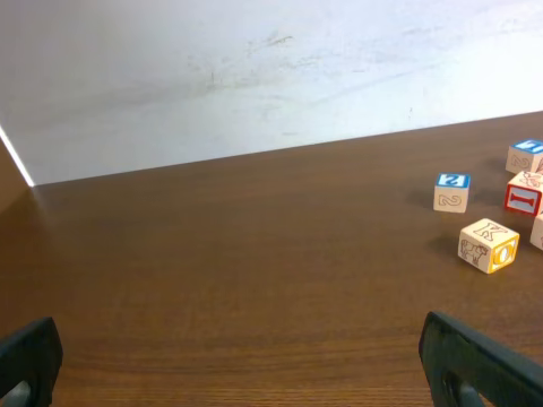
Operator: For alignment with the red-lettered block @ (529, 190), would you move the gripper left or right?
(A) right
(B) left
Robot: A
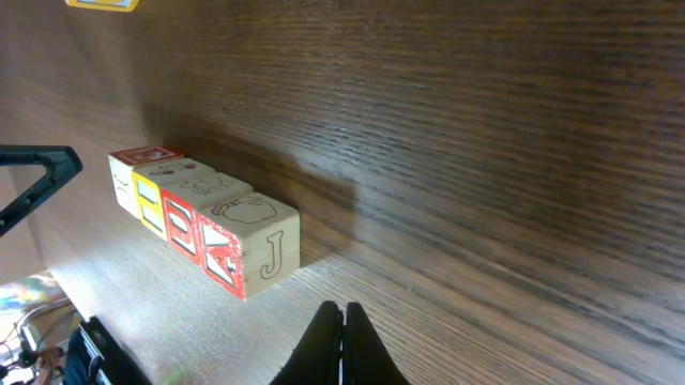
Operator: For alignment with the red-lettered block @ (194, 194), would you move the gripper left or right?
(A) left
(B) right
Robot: A
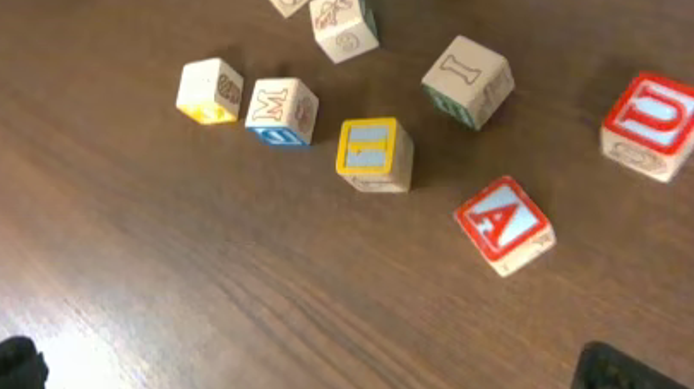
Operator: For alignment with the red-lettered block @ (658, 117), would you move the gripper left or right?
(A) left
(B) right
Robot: B
